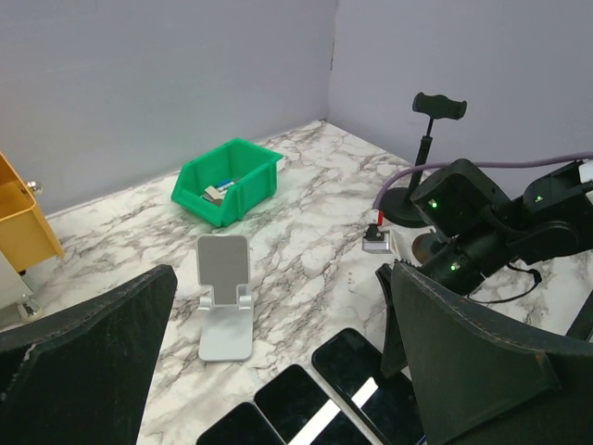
Would reaching the pale grey plastic stand at pixel (223, 254) require the gripper fingertips to move farther than 600 mm in a straight line?
A. No
B. Yes
Answer:
A
Is the dark phone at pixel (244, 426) currently positioned right of the claw?
A. Yes
B. No
Answer:
B
If the robot picked up the dark phone and carried it over to the pale grey plastic stand at pixel (223, 254), would it move up or down in the image?
A. up
B. down
Answer:
A
